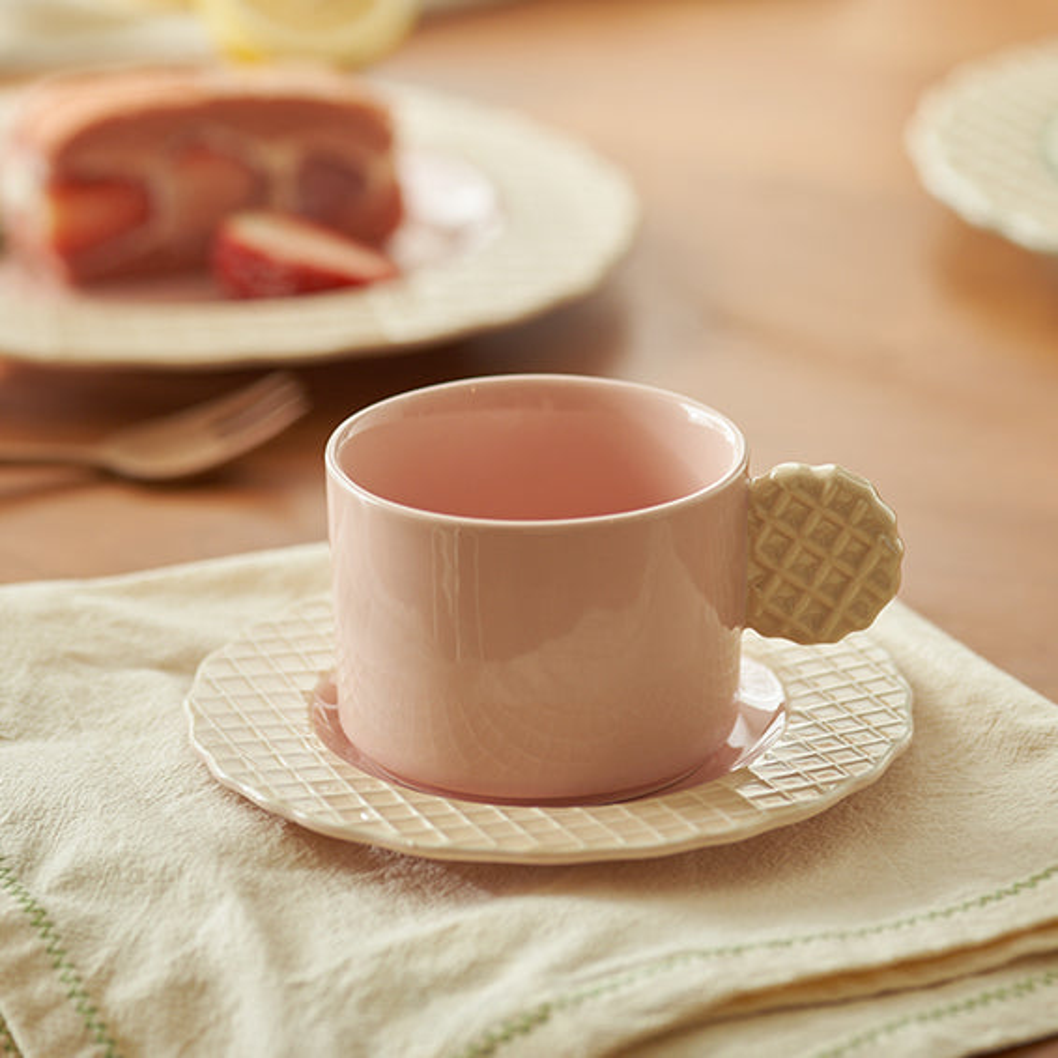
Input: I'm curious how long the cream ceramic saucer at pixel (x=449, y=829) is.
Options: 5.3 inches | 10.6 inches
Output: 5.3 inches
Input: Give me the longest visible dimension of the mug rim at pixel (x=537, y=522).
Options: 3.3 inches | 5.1 inches
Output: 3.3 inches
Input: depth of the cream ceramic saucer at pixel (x=449, y=829)
Options: 19.3 inches | 38.3 inches | 27.2 inches | 53.9 inches
Output: 19.3 inches
